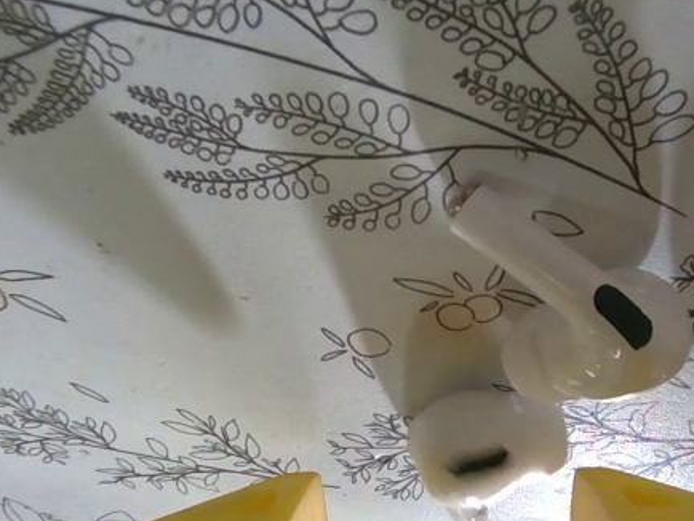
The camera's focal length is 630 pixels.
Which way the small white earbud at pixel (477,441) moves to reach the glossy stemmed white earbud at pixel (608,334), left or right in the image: right.
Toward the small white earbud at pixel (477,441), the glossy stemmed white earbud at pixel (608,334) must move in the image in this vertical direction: down.
